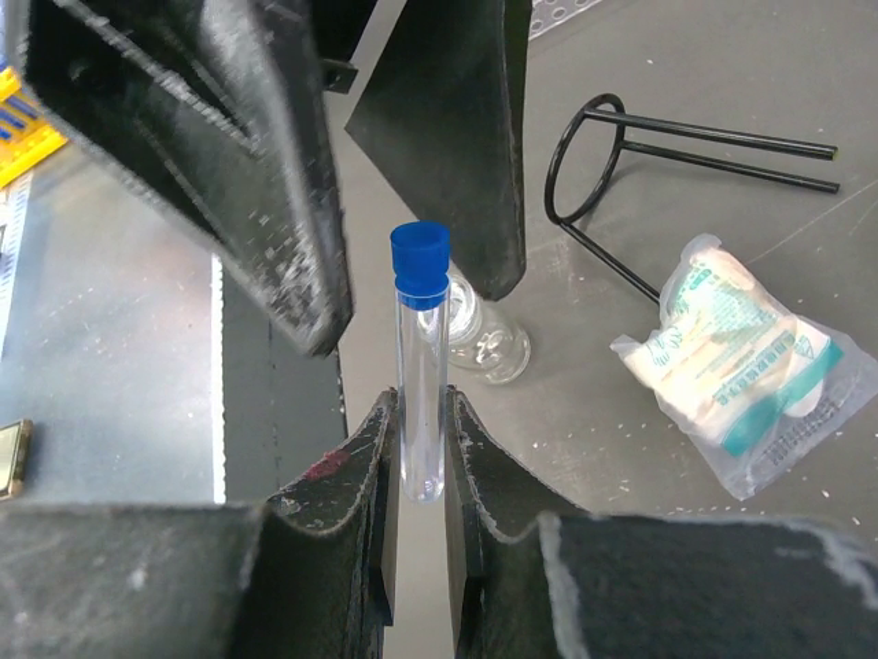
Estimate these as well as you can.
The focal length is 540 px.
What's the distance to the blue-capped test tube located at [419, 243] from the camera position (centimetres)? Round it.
11 centimetres
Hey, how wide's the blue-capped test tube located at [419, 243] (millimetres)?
12 millimetres
